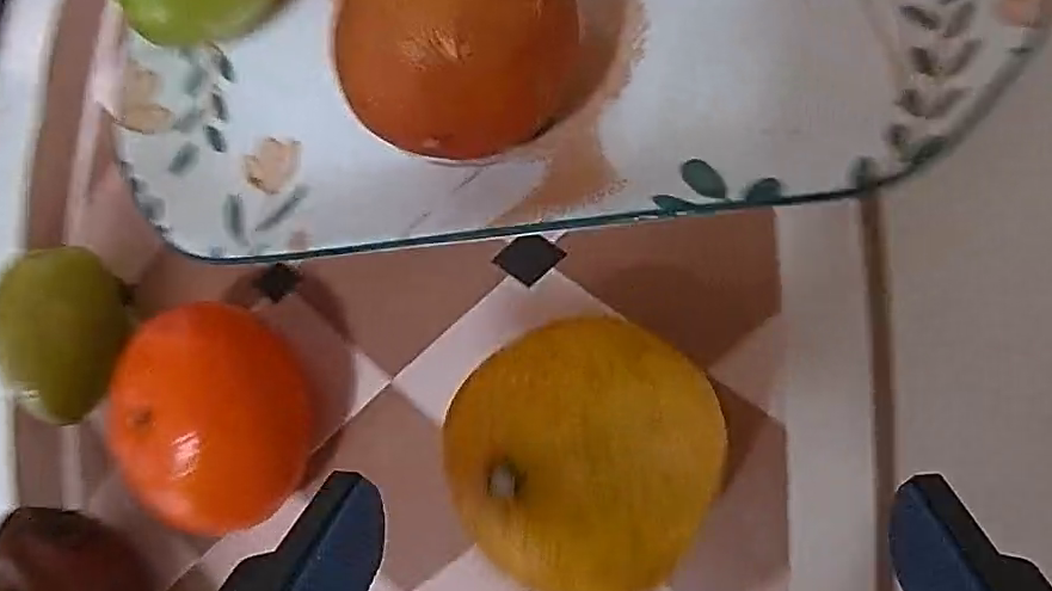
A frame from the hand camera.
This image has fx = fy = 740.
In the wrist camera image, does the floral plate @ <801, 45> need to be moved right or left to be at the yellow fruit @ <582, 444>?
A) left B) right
A
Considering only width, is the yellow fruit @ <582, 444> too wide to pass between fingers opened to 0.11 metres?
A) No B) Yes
A
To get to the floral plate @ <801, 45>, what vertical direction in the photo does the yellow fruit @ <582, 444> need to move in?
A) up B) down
A
